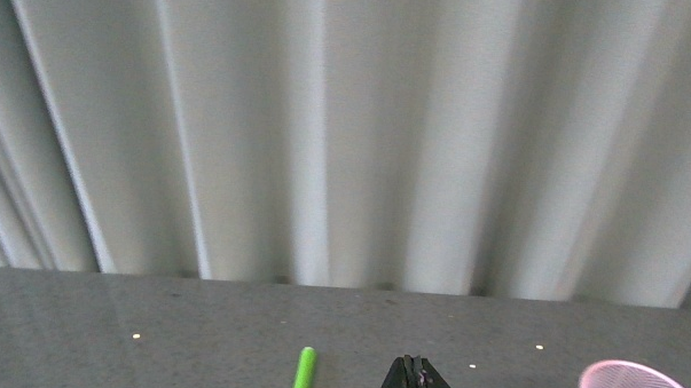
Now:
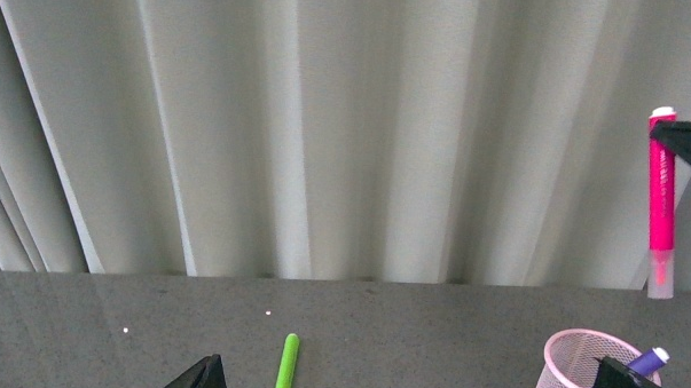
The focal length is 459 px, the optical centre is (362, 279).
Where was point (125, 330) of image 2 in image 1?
[136, 336]
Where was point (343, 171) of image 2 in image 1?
[365, 175]
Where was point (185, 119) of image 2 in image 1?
[201, 118]
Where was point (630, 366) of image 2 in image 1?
out of view
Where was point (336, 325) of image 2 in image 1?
[354, 338]
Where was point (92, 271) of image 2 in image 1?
[104, 271]
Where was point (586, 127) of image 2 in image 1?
[628, 136]
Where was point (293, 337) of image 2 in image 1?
[310, 350]
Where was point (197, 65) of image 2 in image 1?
[216, 62]
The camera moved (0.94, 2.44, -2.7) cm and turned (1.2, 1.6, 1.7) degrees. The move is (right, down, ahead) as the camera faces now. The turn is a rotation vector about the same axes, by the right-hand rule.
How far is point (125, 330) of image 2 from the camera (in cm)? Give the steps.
Same point in image 1: (136, 336)
Lens distortion: small
Corrected for the turn = (136, 336) rotated by (-1.2, -1.6, -1.7) degrees = (121, 354)
Shift in y = 354 - 330 = 24 px
Pixels from centre = 354 - 279 = 75 px
Depth = (focal length * move down - pixels from centre * move ahead) / shift = (459 * 2.44 - 75 * (-2.7)) / 24 = (1119.96 - (-202.5)) / 24 = 1322.46 / 24 = 55.1 cm
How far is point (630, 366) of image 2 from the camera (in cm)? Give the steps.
Same point in image 1: out of view, so can't triangulate
Estimated depth ~ 37.6 cm
